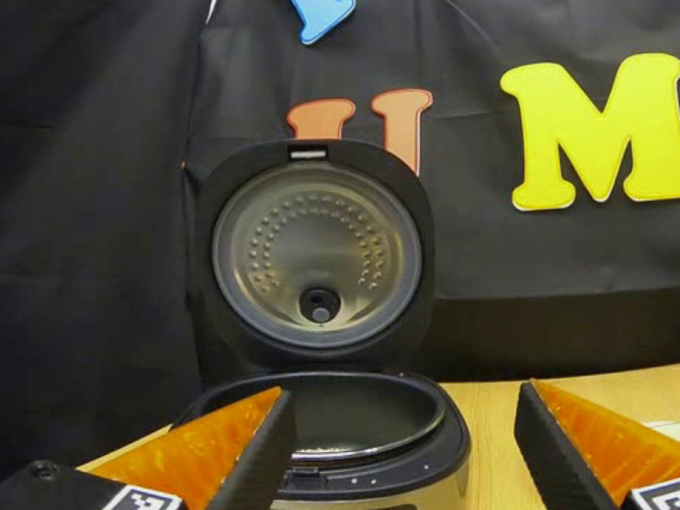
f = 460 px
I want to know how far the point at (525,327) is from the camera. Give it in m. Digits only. 0.696
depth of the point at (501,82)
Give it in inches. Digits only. 26.9
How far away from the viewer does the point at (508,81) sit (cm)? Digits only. 67.6
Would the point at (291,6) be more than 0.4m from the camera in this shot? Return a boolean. true
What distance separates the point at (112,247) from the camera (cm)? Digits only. 87.0
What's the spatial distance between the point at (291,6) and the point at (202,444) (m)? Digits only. 1.092
